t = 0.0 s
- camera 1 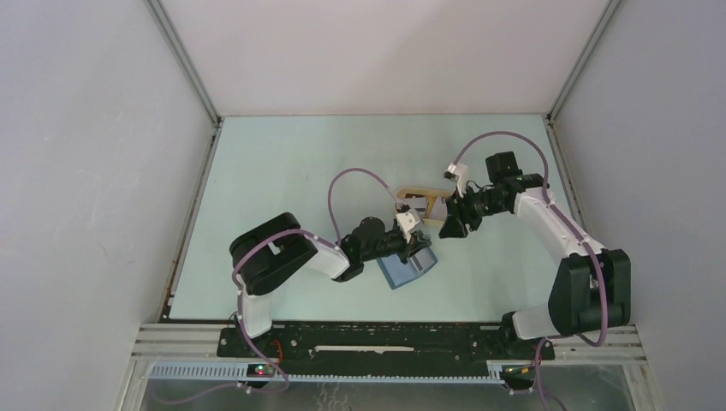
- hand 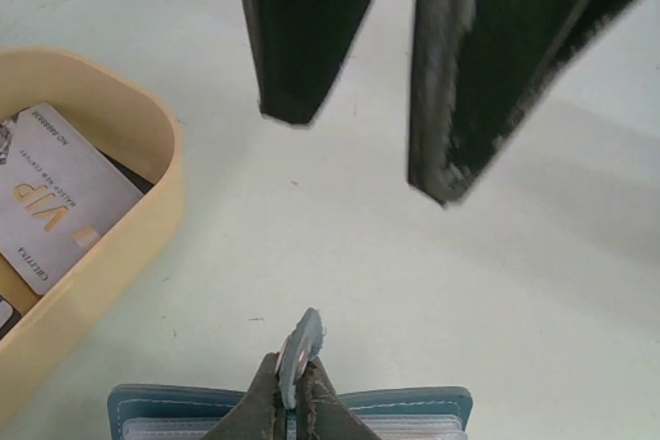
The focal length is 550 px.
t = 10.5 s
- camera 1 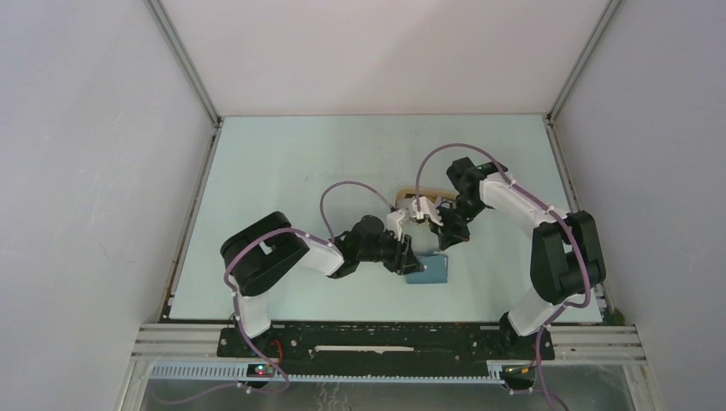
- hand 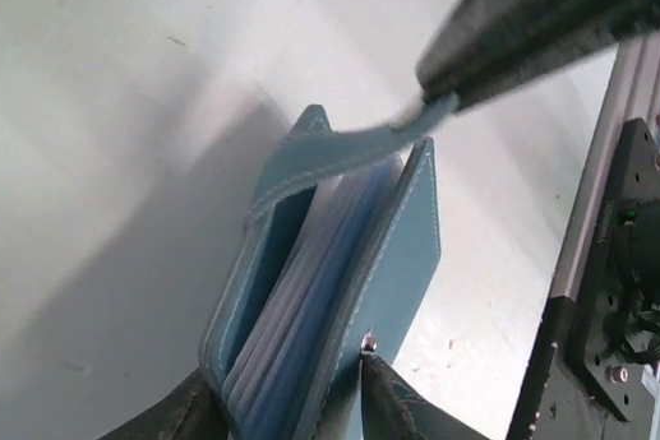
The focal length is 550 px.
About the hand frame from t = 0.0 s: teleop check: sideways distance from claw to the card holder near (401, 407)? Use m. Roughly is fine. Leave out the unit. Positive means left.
-0.03
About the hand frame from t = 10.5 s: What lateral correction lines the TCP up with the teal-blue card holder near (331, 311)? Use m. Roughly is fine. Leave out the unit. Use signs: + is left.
-0.01
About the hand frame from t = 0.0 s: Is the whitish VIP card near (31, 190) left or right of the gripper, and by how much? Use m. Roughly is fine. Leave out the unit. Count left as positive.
0.10
